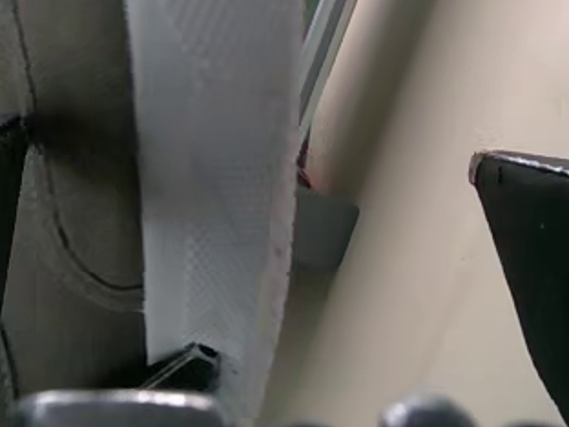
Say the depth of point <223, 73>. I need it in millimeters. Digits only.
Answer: 76
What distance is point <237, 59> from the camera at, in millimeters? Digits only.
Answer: 76
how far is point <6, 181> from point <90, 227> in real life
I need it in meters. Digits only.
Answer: 0.021
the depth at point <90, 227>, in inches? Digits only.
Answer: 4.1
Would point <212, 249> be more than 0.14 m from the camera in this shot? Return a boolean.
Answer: false
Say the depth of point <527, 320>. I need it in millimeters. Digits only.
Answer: 97
